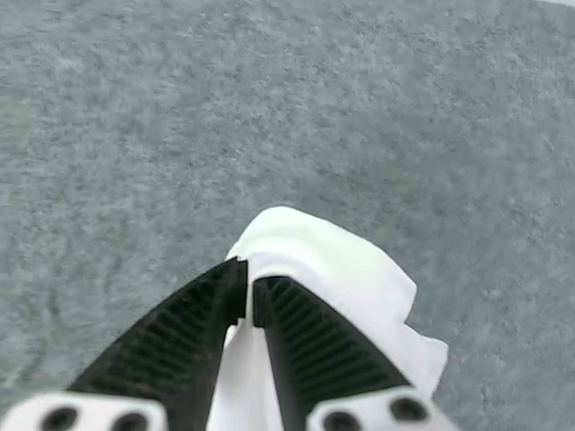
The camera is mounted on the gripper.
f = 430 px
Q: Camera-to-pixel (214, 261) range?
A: Roughly 277mm from the viewpoint.
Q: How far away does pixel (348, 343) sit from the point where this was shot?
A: The depth is 98mm.
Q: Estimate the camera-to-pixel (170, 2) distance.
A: Pixel (170, 2) sits about 296mm away.
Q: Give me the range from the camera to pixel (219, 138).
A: Roughly 291mm from the viewpoint.
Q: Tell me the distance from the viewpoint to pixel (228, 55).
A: Roughly 301mm.
